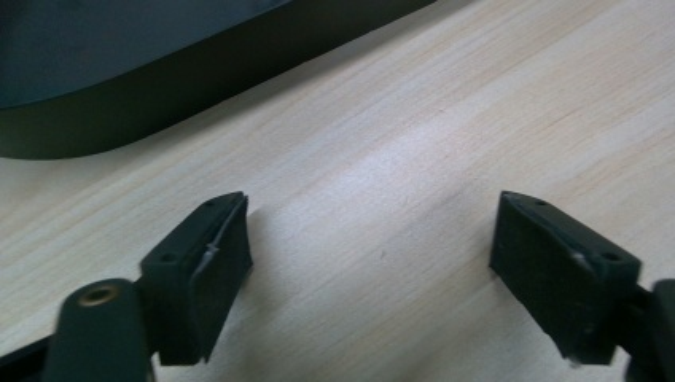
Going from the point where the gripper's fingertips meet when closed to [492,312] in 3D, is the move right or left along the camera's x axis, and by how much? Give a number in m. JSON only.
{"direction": "right", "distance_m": 0.036}

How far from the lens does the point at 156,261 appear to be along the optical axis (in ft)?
0.200

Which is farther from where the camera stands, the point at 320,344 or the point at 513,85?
the point at 513,85

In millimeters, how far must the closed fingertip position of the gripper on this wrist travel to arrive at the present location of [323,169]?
20

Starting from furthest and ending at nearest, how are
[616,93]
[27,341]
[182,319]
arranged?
[616,93]
[27,341]
[182,319]

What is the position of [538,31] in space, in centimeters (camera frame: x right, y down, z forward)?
(7.6, -6.1, 12.9)

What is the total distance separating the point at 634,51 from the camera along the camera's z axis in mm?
127

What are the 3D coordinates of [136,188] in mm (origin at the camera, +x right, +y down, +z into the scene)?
(-64, -1, 110)

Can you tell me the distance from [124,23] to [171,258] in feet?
0.362

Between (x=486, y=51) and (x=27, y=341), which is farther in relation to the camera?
(x=486, y=51)

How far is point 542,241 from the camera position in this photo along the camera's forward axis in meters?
0.073

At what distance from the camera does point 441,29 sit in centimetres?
12.9

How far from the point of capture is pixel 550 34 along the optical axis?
12.9cm

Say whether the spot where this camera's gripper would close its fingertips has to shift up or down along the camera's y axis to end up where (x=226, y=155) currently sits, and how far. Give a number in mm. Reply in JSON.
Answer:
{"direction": "up", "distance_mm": 19}

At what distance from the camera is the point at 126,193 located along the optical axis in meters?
0.109

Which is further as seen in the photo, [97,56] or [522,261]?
[97,56]

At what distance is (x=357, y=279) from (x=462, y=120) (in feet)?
0.211

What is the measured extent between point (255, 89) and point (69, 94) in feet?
0.174

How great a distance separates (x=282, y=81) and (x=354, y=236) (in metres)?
0.060

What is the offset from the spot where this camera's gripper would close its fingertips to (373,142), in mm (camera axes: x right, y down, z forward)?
(2, -24, 2)

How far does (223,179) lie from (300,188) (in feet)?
0.082

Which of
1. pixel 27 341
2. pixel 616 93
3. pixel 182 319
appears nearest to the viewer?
pixel 182 319

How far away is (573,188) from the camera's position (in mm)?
112

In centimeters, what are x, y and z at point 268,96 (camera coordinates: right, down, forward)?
(-2.4, -3.3, 12.0)

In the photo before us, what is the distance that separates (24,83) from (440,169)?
0.146m

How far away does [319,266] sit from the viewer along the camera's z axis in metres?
0.104

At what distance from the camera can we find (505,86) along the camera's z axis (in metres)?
0.122
